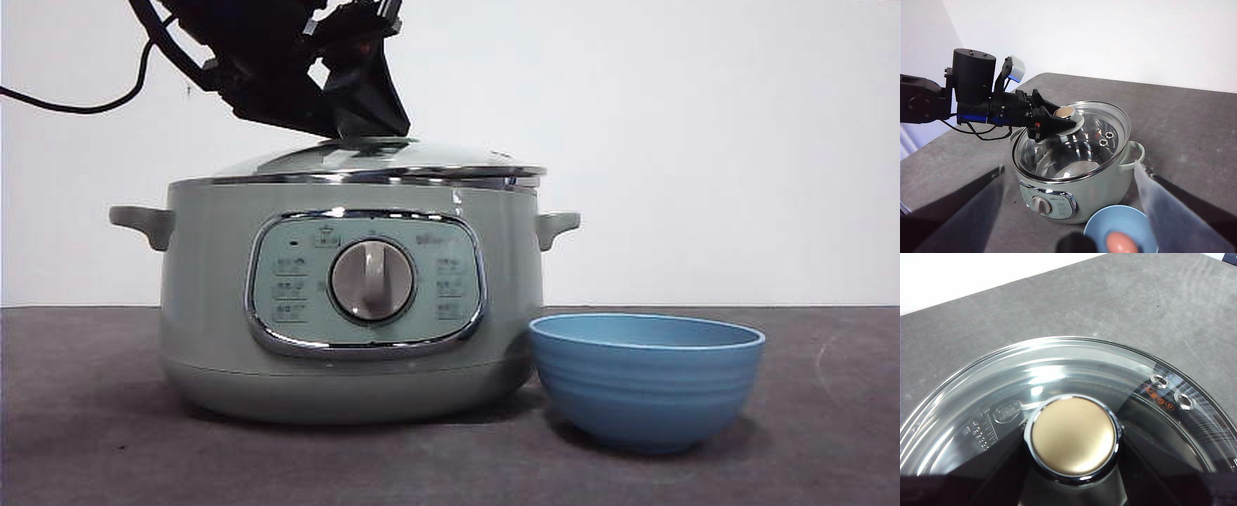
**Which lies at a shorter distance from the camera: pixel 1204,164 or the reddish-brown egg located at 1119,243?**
Of pixel 1204,164 and the reddish-brown egg located at 1119,243, the camera is closer to the reddish-brown egg located at 1119,243.

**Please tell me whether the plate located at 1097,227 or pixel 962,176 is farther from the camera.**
Of the pair the plate located at 1097,227 and pixel 962,176, the one farther out is pixel 962,176.

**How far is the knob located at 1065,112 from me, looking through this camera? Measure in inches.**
The z-distance from the camera to the knob located at 1065,112 is 17.8 in.

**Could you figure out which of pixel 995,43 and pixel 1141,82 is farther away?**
For pixel 995,43 versus pixel 1141,82, the deeper object is pixel 995,43.

